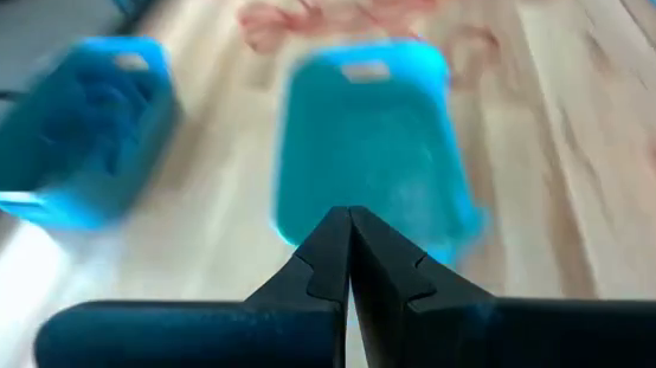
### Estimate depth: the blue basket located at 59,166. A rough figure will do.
About 30 cm

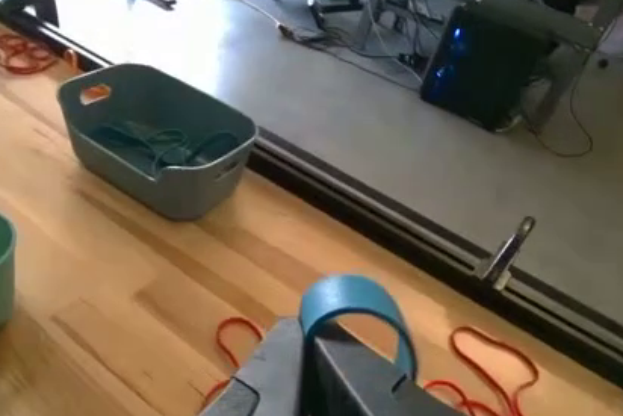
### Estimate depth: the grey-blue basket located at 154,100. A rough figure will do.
About 45 cm

